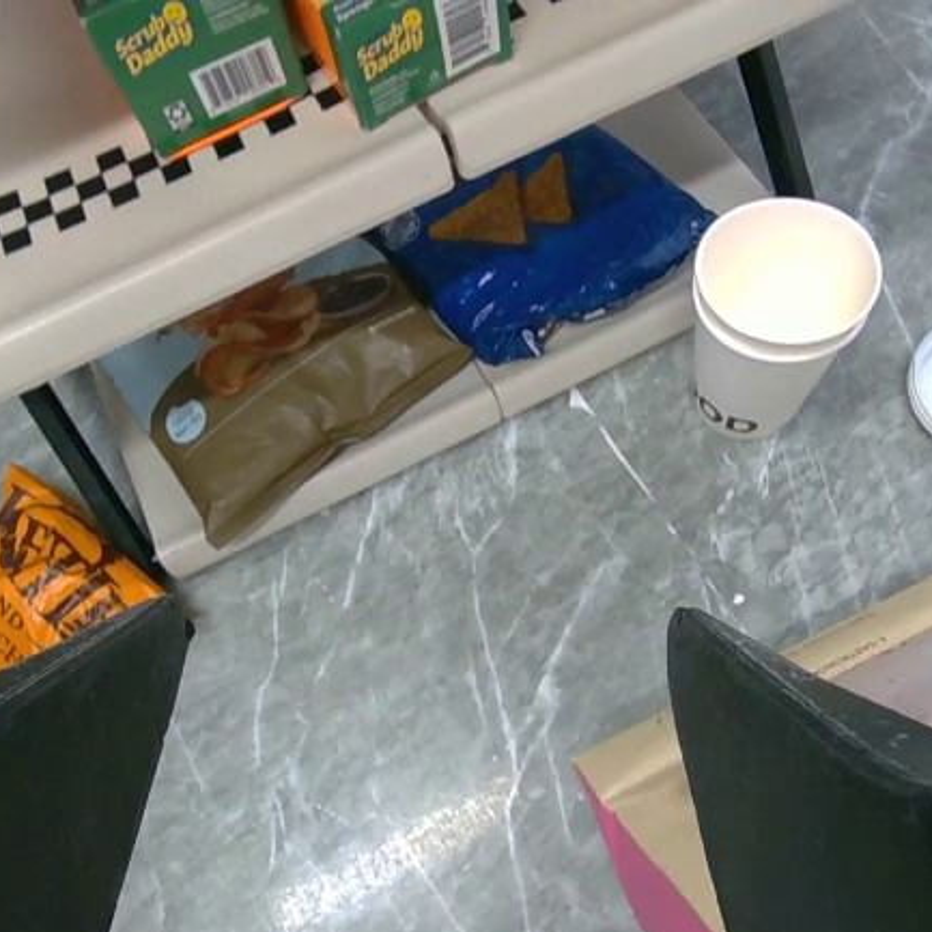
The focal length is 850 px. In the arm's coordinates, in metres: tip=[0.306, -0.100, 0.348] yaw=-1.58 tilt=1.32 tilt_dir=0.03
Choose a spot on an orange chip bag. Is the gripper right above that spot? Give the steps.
Orange chip bag: pixel (39, 580)
Spot straight below the gripper: (528, 820)
Error right in the image ≈ -0.273 m
Error up in the image ≈ 0.123 m
Image right, in the arm's axes = (cos(yaw), sin(yaw)) = (cos(-1.58), sin(-1.58)) = (-0.009, -1.000)
Image up, in the arm's axes = (-sin(yaw), cos(yaw)) = (1.000, -0.009)
Move = error right * image right + error up * image up = -0.273 * (-0.009, -1.000) + 0.123 * (1.000, -0.009) = (0.125, 0.272) m
Goal = tip + move = (0.306, -0.100) + (0.125, 0.272) = (0.431, 0.172) m
Length of the move = sqrt(0.125^2 + 0.272^2) = 0.299 m
Lined up (within 0.02 m)? 0.299 >= 0.02, so no
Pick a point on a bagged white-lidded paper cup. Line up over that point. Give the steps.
Bagged white-lidded paper cup: pixel (786, 267)
Spot straight below the gripper: (528, 820)
Error right in the image ≈ 0.142 m
Error up in the image ≈ 0.250 m
Image right, in the arm's axes = (cos(yaw), sin(yaw)) = (cos(-1.58), sin(-1.58)) = (-0.009, -1.000)
Image up, in the arm's axes = (-sin(yaw), cos(yaw)) = (1.000, -0.009)
Move = error right * image right + error up * image up = 0.142 * (-0.009, -1.000) + 0.250 * (1.000, -0.009) = (0.249, -0.144) m
Goal = tip + move = (0.306, -0.100) + (0.249, -0.144) = (0.555, -0.244) m
Length of the move = sqrt(0.249^2 + (-0.144)^2) = 0.288 m
Lined up already (within 0.02 m)? 0.288 >= 0.02, so no
